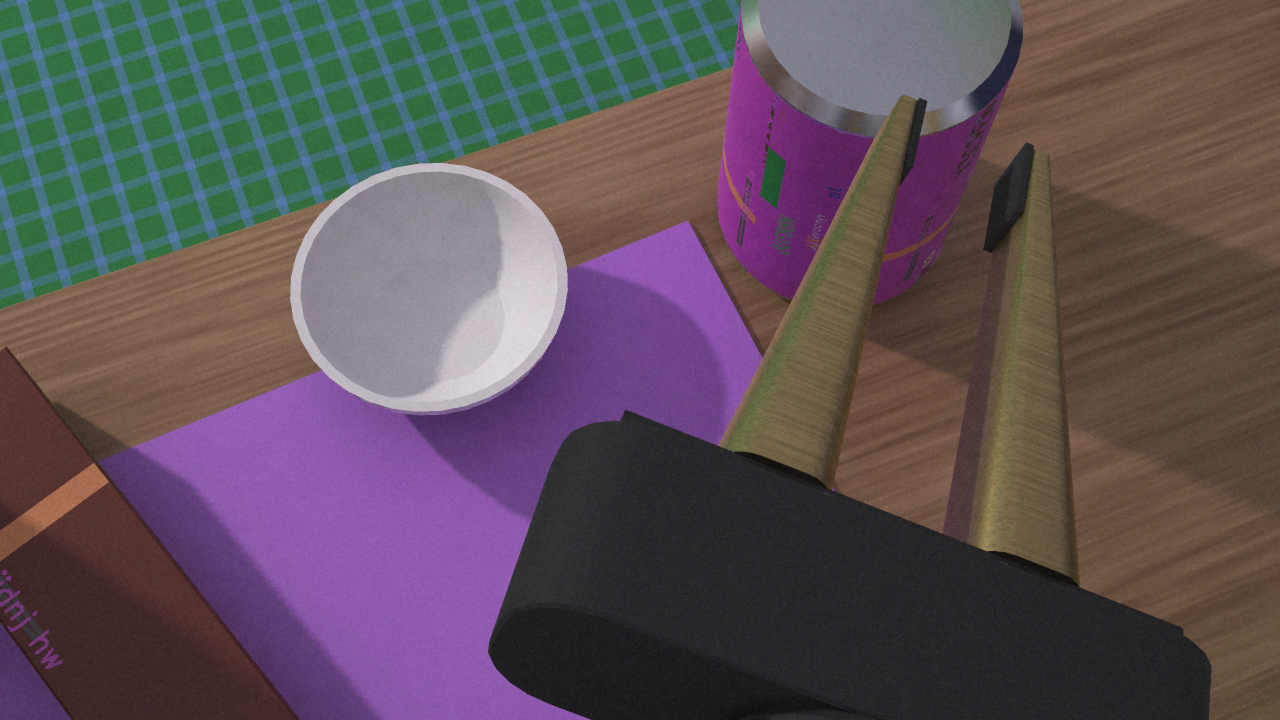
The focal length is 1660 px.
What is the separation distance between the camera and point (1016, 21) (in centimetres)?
43.3

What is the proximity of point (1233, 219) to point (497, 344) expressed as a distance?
0.239 metres

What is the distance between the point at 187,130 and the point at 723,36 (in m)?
0.493

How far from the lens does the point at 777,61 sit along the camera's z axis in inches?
16.73

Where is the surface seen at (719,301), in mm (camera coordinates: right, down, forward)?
(25, -18, 517)

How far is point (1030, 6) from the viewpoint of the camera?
56.6 cm

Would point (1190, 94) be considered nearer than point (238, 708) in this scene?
No

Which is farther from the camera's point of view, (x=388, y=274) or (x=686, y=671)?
(x=388, y=274)

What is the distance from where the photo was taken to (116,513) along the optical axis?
0.450m

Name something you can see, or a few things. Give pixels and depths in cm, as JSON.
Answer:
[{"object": "can", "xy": [833, 113], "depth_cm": 42.1}]

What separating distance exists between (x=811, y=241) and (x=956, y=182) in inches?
1.75

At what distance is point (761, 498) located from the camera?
11.04 inches

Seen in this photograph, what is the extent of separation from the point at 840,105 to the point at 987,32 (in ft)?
0.148

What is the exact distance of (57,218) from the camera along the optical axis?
1.449 m

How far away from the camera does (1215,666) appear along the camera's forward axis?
0.476 m

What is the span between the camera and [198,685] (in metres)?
0.432

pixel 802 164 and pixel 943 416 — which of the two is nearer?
pixel 802 164

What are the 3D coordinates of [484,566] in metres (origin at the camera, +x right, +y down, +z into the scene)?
(-0.045, 0.060, 0.482)
